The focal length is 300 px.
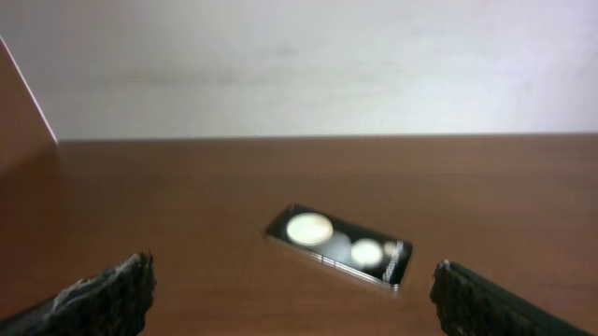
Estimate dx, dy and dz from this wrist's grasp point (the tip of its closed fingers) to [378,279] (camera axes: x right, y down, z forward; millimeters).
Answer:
(83, 81, 217)

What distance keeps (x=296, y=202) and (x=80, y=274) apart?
271 mm

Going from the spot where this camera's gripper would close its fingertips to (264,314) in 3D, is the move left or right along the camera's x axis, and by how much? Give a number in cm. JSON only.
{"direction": "left", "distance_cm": 3.2}

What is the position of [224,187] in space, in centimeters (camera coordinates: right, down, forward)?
(-11.9, 3.0, 48.1)

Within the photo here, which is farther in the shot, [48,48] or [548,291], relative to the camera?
[48,48]

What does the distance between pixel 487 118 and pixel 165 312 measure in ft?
2.068

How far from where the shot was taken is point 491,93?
57.0cm

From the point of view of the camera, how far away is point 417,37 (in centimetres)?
53.3

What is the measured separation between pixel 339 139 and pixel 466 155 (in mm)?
234

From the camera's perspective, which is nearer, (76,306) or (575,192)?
(76,306)

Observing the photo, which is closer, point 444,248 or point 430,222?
point 444,248

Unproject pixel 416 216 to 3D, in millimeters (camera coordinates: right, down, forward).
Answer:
(154, 63, 399)

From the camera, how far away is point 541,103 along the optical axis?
57.1 centimetres

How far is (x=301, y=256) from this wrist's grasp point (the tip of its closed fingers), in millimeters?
260

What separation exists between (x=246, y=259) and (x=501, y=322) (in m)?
0.306

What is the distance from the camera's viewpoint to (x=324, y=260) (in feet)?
1.112

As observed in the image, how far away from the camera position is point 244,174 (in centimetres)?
51.4

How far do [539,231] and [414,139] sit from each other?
281mm

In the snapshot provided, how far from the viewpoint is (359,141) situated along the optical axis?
0.606 m

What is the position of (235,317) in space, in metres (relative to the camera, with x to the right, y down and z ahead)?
(-0.060, 0.140, 0.282)

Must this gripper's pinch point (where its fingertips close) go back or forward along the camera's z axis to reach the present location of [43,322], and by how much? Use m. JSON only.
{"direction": "back", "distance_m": 0.038}

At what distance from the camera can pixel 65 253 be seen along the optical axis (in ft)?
1.200

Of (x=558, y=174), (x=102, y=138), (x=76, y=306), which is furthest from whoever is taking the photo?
(x=102, y=138)

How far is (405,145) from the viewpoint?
0.584 metres

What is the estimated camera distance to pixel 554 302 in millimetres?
280

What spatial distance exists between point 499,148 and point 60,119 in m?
0.891

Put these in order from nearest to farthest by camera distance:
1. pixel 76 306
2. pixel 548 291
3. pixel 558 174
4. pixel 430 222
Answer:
pixel 76 306 → pixel 548 291 → pixel 430 222 → pixel 558 174
